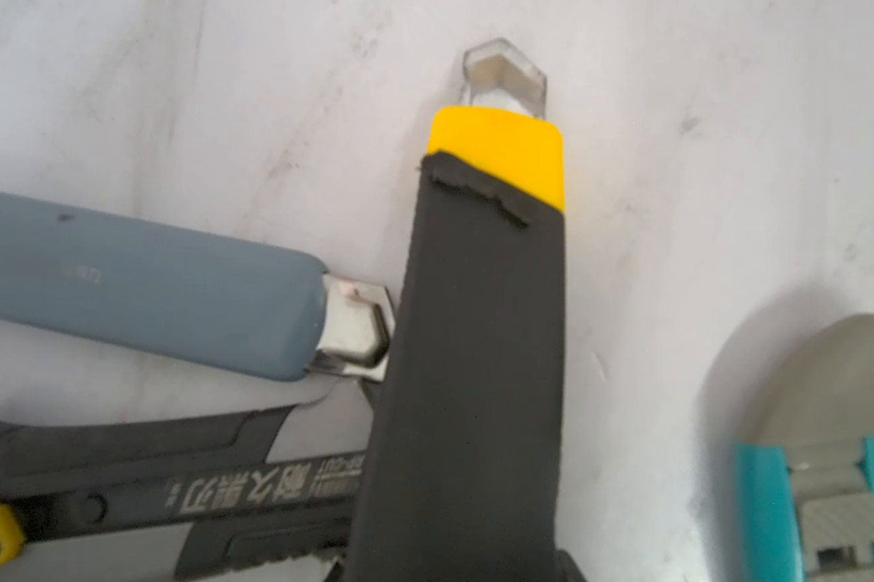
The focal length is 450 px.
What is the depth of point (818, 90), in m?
0.10
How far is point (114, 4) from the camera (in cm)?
11.6
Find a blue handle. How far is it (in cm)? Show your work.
Location: (193, 296)
Edges: (54, 330), (79, 208)
Apparent size = √((79 − 54)² + (330 − 208)²) = 125 px
Real size ≈ 2.7 cm
Depth = focal length × real size / apparent size = 450 × 2.7 / 125 = 9.7 cm
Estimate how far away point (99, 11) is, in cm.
11.6
